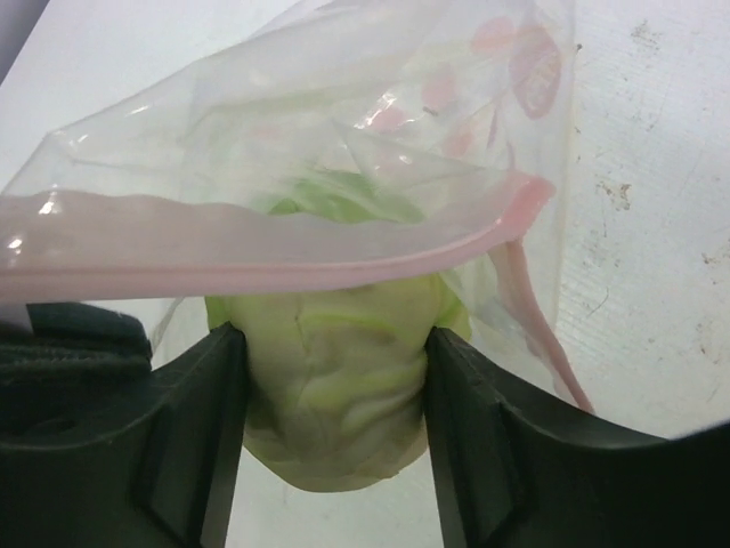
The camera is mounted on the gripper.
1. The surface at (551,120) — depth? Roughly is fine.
12 inches.
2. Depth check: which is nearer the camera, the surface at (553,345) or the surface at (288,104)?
The surface at (553,345).
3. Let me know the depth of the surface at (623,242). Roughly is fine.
11 inches.
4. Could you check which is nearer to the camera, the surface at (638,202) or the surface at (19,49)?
The surface at (638,202).
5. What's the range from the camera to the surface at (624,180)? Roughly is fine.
11 inches.
